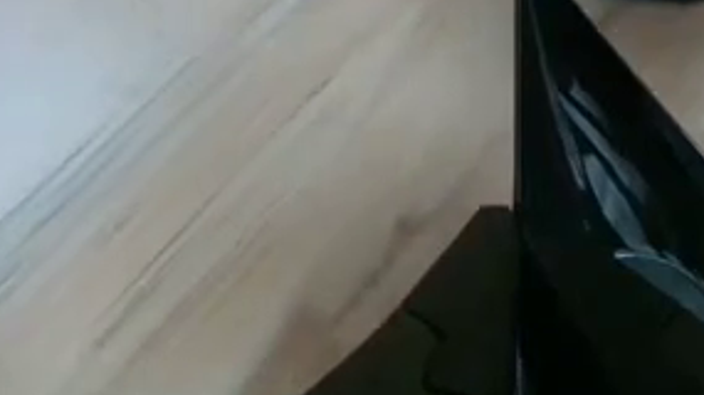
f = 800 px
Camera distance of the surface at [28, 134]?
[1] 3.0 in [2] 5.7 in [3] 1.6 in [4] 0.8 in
2
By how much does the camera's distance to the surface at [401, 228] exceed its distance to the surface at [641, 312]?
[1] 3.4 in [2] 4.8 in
1
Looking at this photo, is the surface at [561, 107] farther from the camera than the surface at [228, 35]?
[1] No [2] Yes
1
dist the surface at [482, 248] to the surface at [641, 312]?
0.9 in.
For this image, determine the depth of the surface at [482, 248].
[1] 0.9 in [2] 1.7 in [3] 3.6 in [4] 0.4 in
3
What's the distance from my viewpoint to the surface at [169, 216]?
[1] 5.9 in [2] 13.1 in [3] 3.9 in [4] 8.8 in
1
